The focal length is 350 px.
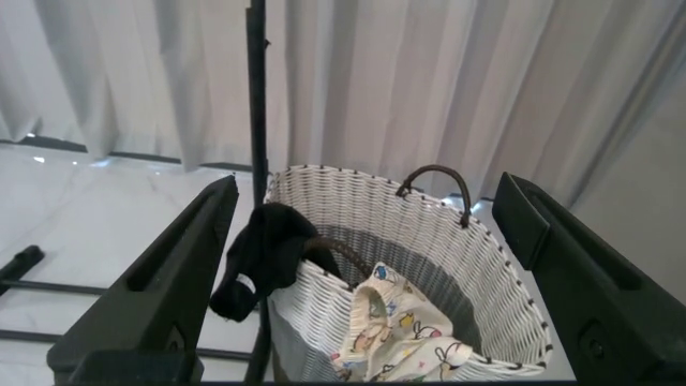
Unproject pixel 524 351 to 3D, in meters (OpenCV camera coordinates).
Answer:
(0.247, 0.210, 0.460)

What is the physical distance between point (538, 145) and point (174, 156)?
1.494 metres

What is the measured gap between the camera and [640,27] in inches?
43.14

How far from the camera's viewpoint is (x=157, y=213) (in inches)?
47.67

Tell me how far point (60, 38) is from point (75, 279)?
87.8cm

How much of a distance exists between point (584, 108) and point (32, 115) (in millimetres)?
2205

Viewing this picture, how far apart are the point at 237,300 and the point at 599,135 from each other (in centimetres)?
139.9

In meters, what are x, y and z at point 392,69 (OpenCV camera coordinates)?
(0.185, -0.442, 1.227)

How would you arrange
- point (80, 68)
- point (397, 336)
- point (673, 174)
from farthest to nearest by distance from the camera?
point (80, 68), point (673, 174), point (397, 336)

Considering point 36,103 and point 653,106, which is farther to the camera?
point 36,103

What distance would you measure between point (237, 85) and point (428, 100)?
28.36 inches

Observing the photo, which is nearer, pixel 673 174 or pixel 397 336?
pixel 397 336

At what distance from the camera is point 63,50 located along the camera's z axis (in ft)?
4.068

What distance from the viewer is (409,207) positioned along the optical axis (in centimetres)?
68.6

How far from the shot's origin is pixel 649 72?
1.167 metres

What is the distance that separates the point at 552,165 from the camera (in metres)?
1.384

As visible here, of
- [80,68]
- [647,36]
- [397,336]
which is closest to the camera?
[397,336]

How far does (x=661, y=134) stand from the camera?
3.002 ft

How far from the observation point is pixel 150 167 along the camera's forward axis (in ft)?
4.688

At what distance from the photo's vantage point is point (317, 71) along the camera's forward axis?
1209 millimetres

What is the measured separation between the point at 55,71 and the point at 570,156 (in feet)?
6.610

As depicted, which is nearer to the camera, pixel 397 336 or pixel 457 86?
pixel 397 336

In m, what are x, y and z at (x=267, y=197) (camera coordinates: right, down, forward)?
(-0.124, 0.006, 0.592)
